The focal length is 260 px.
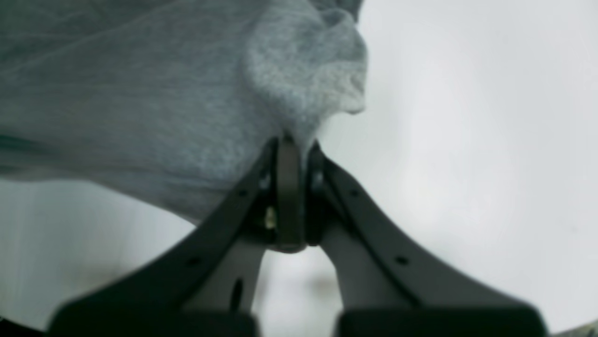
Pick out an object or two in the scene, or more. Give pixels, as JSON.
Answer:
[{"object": "shirt", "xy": [299, 79]}]

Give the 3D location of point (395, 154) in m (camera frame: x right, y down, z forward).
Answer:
(0.084, -0.012, 0.226)

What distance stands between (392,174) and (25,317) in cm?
37.2

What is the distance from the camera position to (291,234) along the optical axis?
0.312 ft

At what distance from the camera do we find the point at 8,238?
253 millimetres

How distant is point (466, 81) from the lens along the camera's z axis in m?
0.23

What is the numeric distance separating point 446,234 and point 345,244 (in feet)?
0.57

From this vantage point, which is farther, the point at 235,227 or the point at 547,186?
the point at 547,186

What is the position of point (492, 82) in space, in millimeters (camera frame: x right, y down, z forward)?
(172, -77, 226)

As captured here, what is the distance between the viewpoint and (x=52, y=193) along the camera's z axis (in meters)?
0.25

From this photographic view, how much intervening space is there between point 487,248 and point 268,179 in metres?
0.21

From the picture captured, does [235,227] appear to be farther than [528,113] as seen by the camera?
No

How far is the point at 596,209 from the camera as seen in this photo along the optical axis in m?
0.20

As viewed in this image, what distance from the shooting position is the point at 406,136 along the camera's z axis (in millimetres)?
227

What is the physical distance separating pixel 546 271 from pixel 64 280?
0.42 m

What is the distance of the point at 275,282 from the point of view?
0.22 m

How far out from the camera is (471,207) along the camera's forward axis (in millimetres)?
213
